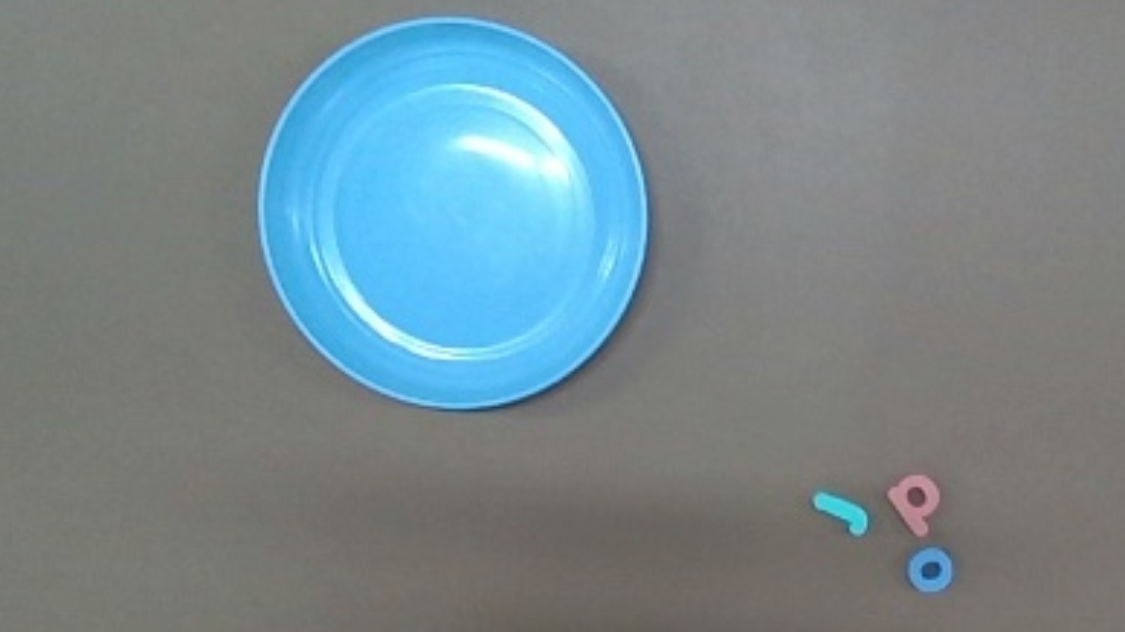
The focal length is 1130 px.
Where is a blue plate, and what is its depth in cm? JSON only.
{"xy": [450, 172], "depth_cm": 59.4}
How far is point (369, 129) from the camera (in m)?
0.589
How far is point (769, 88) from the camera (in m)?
0.597
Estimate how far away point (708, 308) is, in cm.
61.0
